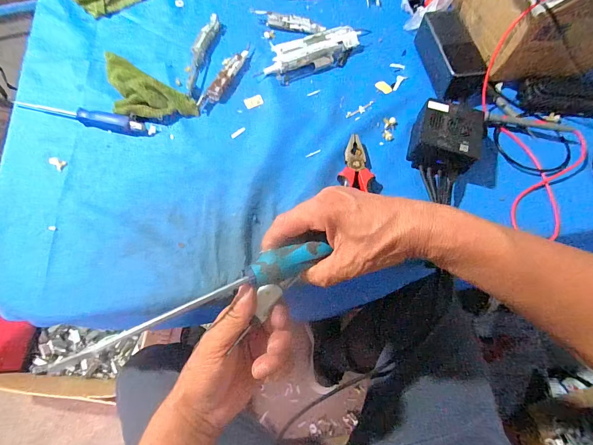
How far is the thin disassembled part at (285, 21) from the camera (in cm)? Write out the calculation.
Edges: (253, 11), (326, 28)
Actual span across the line of sight ≈ 12.1 cm
Span in pixels = √((326 - 253)² + (28 - 11)²) = 75 px
Focal length ≈ 310 px
Depth = focal length · actual span / span in pixels = 310 · 12.1 / 75 = 50.0 cm
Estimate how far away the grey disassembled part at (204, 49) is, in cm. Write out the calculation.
Edges: (217, 14), (186, 85)
Actual span across the line of sight ≈ 11.8 cm
Span in pixels = √((217 - 186)² + (85 - 14)²) = 77 px
Depth = focal length · actual span / span in pixels = 310 · 11.8 / 77 = 47.5 cm
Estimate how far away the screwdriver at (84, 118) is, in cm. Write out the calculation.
Edges: (13, 101), (156, 133)
Actual span across the line of sight ≈ 20.0 cm
Span in pixels = √((156 - 13)² + (133 - 101)²) = 147 px
Depth = focal length · actual span / span in pixels = 310 · 20.0 / 147 = 42.2 cm
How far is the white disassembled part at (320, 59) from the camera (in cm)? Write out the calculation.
Edges: (262, 71), (360, 45)
Actual span across the line of sight ≈ 15.7 cm
Span in pixels = √((360 - 262)² + (71 - 45)²) = 101 px
Depth = focal length · actual span / span in pixels = 310 · 15.7 / 101 = 48.2 cm
